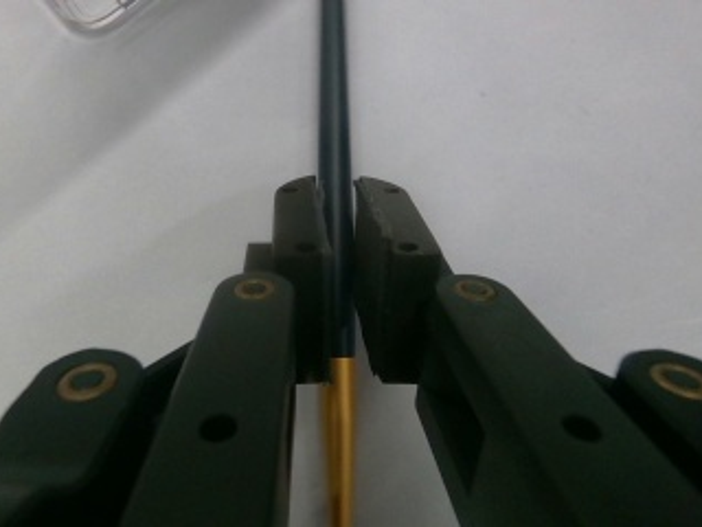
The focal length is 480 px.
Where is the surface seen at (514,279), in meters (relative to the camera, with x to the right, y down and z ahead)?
(0.038, 0.004, 0.115)

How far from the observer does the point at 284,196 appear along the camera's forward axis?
0.329 feet

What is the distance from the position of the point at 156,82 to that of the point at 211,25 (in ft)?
0.07

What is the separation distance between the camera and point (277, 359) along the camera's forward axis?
0.06 m

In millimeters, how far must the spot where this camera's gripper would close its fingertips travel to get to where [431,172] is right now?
30

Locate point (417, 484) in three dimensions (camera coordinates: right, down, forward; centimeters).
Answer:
(1.4, 4.8, 10.6)

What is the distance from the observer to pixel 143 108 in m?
0.11

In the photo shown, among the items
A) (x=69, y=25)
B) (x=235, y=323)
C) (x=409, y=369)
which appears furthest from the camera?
(x=69, y=25)

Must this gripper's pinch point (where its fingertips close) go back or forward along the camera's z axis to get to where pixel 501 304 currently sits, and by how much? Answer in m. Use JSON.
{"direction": "back", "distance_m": 0.029}

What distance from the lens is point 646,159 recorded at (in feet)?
0.40

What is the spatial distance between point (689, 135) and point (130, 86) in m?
0.14

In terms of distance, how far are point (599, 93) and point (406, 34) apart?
50 mm

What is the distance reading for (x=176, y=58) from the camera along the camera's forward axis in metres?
0.11

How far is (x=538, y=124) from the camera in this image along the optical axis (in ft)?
0.40

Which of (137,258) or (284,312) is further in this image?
(137,258)

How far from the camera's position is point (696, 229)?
12.1cm

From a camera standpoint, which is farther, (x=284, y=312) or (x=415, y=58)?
(x=415, y=58)

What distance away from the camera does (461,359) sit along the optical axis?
7.1 centimetres

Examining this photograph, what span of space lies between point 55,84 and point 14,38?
16mm

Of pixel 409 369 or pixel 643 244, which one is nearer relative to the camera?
pixel 409 369

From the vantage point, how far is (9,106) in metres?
0.11

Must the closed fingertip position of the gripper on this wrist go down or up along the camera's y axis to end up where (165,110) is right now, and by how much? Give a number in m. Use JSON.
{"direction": "up", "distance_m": 0.032}

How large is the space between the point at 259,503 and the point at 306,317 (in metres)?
0.04

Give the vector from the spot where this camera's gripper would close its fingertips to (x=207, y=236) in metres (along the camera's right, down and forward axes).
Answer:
(-0.028, -0.002, 0.000)

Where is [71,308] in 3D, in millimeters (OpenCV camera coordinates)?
(-63, 10, 102)

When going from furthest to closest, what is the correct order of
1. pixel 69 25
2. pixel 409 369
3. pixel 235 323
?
pixel 69 25
pixel 409 369
pixel 235 323
